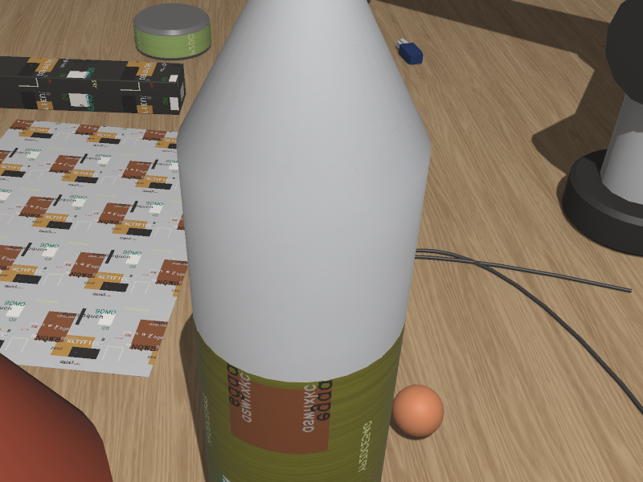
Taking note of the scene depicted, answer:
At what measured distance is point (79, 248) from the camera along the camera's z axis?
56.6 centimetres

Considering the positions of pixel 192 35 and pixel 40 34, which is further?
pixel 40 34

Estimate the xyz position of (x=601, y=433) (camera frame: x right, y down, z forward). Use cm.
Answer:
(17.0, 11.7, 45.0)

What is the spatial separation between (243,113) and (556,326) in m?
0.365

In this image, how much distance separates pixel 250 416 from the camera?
29.1 cm

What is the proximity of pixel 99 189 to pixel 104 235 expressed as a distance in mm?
65

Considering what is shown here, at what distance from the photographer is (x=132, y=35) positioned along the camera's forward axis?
86.9cm

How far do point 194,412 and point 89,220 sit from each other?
0.707 feet

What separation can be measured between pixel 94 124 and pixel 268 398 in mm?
501

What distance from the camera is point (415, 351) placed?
497 millimetres

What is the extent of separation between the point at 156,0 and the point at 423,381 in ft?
2.243

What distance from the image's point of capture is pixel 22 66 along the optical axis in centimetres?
72.2

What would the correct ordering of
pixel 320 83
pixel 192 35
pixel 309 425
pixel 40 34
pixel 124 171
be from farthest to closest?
pixel 40 34
pixel 192 35
pixel 124 171
pixel 309 425
pixel 320 83

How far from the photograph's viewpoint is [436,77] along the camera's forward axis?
0.815 metres

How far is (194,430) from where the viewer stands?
0.441m

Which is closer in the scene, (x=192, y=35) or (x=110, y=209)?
(x=110, y=209)

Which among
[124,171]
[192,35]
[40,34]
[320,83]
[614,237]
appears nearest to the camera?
[320,83]

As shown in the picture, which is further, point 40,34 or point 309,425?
point 40,34

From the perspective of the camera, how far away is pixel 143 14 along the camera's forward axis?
0.830m

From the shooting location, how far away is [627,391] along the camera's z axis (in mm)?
473

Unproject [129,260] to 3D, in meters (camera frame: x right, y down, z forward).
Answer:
(-0.144, 0.015, 0.557)

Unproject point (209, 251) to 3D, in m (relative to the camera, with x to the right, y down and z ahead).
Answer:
(-0.038, 0.004, 0.250)

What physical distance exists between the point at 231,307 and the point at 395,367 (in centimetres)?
8.2
